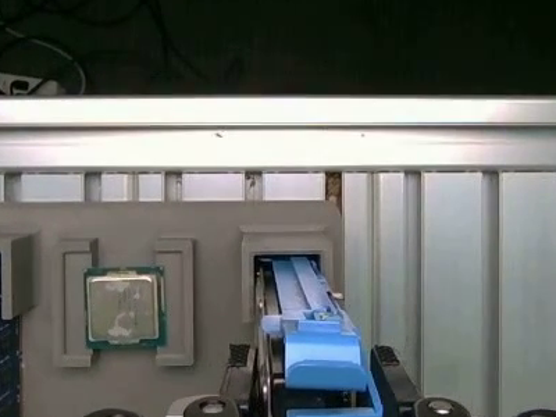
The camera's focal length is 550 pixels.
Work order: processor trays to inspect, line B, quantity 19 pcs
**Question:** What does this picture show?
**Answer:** A gripper with light blue parts reaches into a slot in a grey fixture that also holds a computer processor, all on a ribbed metal surface.

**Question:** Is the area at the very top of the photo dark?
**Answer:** Yes, the area along the top of the photo is very dark.

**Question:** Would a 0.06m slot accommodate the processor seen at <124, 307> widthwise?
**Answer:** yes

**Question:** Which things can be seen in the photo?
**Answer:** Processor, grey fixture, blue and black gripper, ribbed metal surface, cables

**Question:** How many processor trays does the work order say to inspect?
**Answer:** The work order says to inspect 19 pcs.

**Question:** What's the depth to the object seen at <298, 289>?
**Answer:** 0.182m

